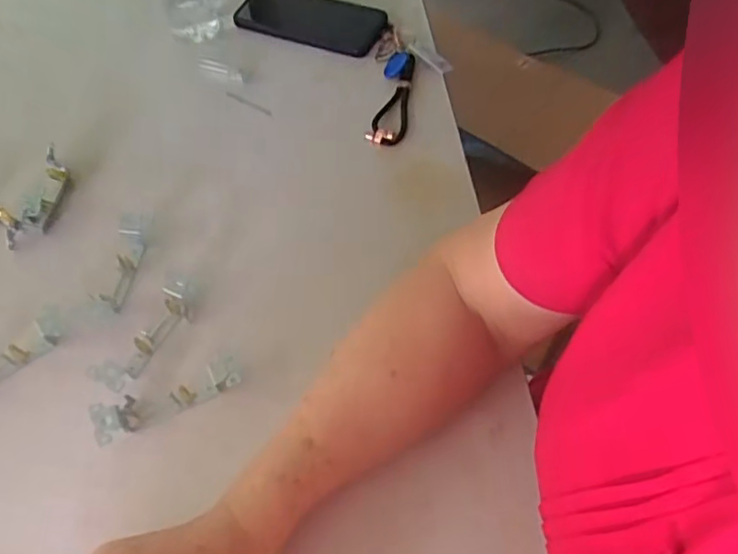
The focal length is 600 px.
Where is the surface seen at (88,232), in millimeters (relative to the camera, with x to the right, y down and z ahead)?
(-246, -39, 528)

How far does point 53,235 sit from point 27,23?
0.911 ft

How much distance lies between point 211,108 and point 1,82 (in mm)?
233

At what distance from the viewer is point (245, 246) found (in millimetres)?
556

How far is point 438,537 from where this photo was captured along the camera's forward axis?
40.4cm

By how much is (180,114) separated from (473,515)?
482 mm

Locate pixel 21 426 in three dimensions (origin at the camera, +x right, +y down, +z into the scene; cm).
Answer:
(-25.9, 11.2, 44.7)

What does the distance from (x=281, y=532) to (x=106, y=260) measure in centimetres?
28.3

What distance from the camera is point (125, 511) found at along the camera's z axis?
41.4 cm

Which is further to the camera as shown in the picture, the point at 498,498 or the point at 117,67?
the point at 117,67

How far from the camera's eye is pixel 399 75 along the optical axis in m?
0.630

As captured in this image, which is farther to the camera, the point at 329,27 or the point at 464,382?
the point at 329,27

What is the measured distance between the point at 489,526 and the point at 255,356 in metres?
0.212

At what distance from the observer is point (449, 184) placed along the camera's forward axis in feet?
1.888

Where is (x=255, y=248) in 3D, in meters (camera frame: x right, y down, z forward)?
(-0.105, -0.027, 0.554)

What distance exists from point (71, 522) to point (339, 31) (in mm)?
582

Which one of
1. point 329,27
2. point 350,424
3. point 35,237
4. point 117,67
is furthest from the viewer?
point 329,27

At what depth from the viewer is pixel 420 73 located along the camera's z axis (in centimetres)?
64.4

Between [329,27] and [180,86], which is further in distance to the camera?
[329,27]

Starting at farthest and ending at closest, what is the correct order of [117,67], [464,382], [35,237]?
[117,67]
[35,237]
[464,382]

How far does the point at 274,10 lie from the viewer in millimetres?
699

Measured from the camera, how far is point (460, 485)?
415mm

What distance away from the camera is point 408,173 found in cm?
57.7
